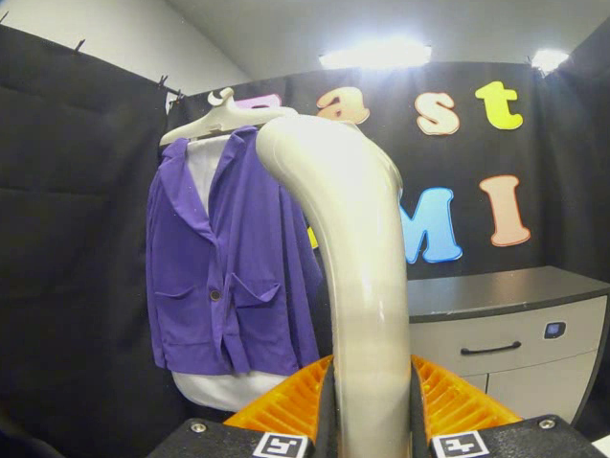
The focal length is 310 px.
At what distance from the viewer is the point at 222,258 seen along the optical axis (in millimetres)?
603

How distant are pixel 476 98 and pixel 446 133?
23.8 cm

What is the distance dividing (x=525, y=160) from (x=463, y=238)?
422 millimetres

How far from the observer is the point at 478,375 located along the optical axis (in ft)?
1.423

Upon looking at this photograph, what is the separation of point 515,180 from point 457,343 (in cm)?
82.1

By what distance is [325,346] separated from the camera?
645mm

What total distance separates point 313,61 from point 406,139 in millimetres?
2724

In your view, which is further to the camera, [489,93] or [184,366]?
[489,93]

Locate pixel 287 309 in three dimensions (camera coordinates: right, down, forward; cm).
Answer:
(-3.8, 17.9, 59.3)

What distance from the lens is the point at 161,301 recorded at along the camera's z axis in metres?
0.637

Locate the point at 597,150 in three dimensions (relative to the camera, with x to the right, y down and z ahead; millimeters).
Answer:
(887, -283, 629)

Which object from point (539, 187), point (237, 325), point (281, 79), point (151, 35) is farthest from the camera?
point (151, 35)

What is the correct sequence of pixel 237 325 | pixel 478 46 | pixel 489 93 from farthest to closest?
1. pixel 478 46
2. pixel 489 93
3. pixel 237 325

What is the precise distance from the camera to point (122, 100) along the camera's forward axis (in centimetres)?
114.8

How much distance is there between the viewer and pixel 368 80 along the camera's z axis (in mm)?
1218

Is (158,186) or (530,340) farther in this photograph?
(158,186)

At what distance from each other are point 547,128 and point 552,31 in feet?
7.699

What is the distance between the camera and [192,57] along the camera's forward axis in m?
2.332

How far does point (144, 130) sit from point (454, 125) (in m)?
1.378

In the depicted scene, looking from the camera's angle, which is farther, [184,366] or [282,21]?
[282,21]

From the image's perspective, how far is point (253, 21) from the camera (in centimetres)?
234.1

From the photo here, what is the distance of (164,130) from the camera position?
144.1 centimetres

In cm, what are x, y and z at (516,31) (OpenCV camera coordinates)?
(188.4, -222.0, 190.1)
